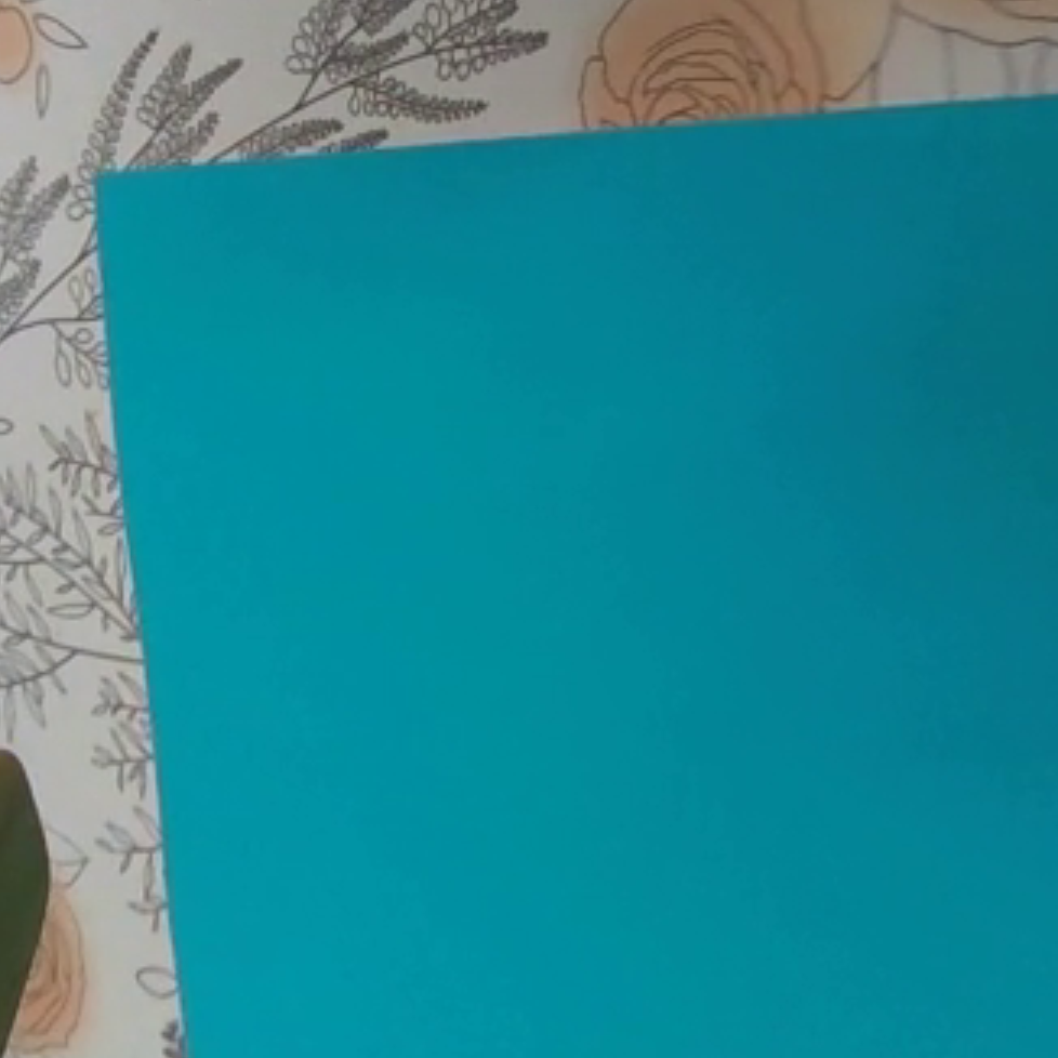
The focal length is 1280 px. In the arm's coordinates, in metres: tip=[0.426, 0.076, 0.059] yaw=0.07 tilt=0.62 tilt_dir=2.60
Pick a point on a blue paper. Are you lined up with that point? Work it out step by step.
Blue paper: at (709, 559)
Where the gripper would land if it went straight down: (810, 636)
Gap right in the picture: about -0.012 m
Gap up in the picture: about 0.007 m
Picture right, in the arm's axes = (cos(yaw), sin(yaw)) = (cos(0.07), sin(0.07)) = (0.998, 0.070)
Picture up, in the arm's axes = (-sin(yaw), cos(yaw)) = (-0.070, 0.998)
Move = gap right * picture right + gap up * picture up = -0.012 * (0.998, 0.070) + 0.007 * (-0.070, 0.998) = (-0.012, 0.006) m
New position = tip + move = (0.426, 0.076) + (-0.012, 0.006) = (0.414, 0.082) m
Length of the move = sqrt((-0.012)^2 + 0.006^2) = 0.013 m
Lined up (within 0.02 m)? 0.013 < 0.02, so yes
